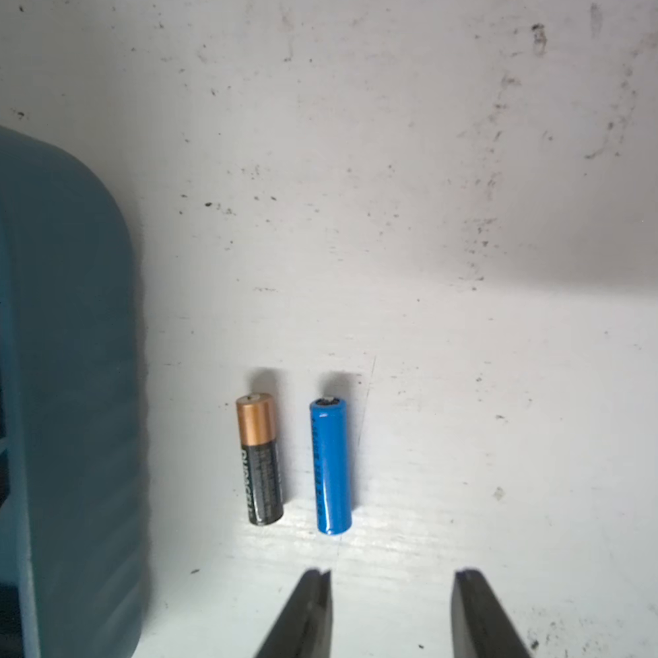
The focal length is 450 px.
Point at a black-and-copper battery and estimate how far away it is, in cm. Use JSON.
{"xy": [255, 406], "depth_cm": 16.8}
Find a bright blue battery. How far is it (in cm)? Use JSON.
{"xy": [329, 436], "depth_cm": 16.4}
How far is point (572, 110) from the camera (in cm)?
14.5
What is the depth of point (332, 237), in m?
0.163
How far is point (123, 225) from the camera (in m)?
0.166
